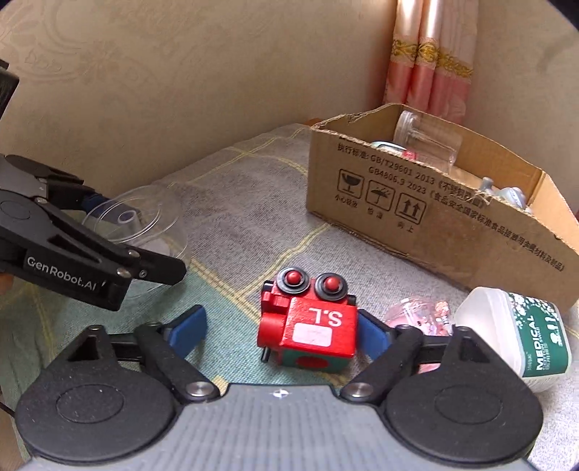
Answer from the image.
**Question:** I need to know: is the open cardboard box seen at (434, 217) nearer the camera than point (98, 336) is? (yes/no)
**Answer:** no

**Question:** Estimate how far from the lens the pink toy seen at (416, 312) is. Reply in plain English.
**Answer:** The pink toy seen at (416, 312) sits 129 mm from the camera.

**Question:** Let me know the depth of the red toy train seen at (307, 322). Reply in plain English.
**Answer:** The camera is separated from the red toy train seen at (307, 322) by 113 mm.

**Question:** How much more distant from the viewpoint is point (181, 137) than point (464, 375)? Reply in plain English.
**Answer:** The extra depth of point (181, 137) over point (464, 375) is 234 mm.

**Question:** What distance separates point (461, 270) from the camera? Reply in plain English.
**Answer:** Point (461, 270) appears at a camera distance of 165 mm.

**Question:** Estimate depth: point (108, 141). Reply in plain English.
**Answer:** Relative to the camera, point (108, 141) sits at a depth of 221 mm.

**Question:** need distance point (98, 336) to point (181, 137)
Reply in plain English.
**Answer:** The segment joining point (98, 336) and point (181, 137) has a length of 275 mm.

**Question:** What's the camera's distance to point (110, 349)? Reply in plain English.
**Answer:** In this image, the depth of point (110, 349) is roughly 68 mm.

